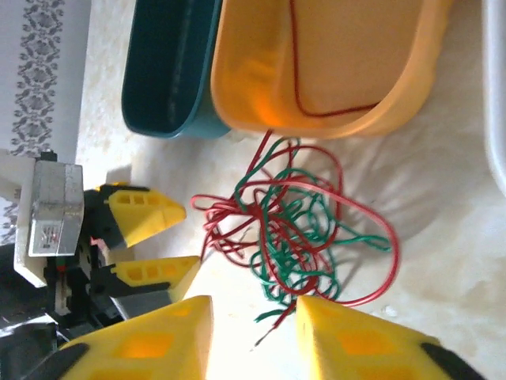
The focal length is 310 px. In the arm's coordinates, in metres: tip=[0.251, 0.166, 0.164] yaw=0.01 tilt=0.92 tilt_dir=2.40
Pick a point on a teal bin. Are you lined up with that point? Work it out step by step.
Teal bin: pixel (166, 96)
Spot straight below the gripper: (415, 266)
Offset right in the image ≈ -0.285 m
Offset up in the image ≈ 0.200 m
Image right, in the arm's axes = (cos(yaw), sin(yaw)) = (cos(0.01), sin(0.01)) = (1.000, 0.010)
Image up, in the arm's axes = (-sin(yaw), cos(yaw)) = (-0.010, 1.000)
Move = offset right · image right + offset up · image up = -0.285 · (1.000, 0.010) + 0.200 · (-0.010, 1.000) = (-0.287, 0.197) m
Target = tip + move = (0.251, 0.166) + (-0.287, 0.197) = (-0.036, 0.363) m
Distance to move = √((-0.287)² + 0.197²) = 0.348 m
Lined up (within 0.02 m)? 0.348 ≥ 0.02, so no
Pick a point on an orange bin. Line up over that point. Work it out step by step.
Orange bin: pixel (324, 69)
Spot straight below the gripper: (415, 266)
Offset right in the image ≈ -0.057 m
Offset up in the image ≈ 0.157 m
Image right, in the arm's axes = (cos(yaw), sin(yaw)) = (cos(0.01), sin(0.01)) = (1.000, 0.010)
Image up, in the arm's axes = (-sin(yaw), cos(yaw)) = (-0.010, 1.000)
Move = offset right · image right + offset up · image up = -0.057 · (1.000, 0.010) + 0.157 · (-0.010, 1.000) = (-0.059, 0.156) m
Target = tip + move = (0.251, 0.166) + (-0.059, 0.156) = (0.192, 0.322) m
Distance to move = √((-0.059)² + 0.156²) = 0.167 m
Lined up already (within 0.02 m)? 0.167 ≥ 0.02, so no
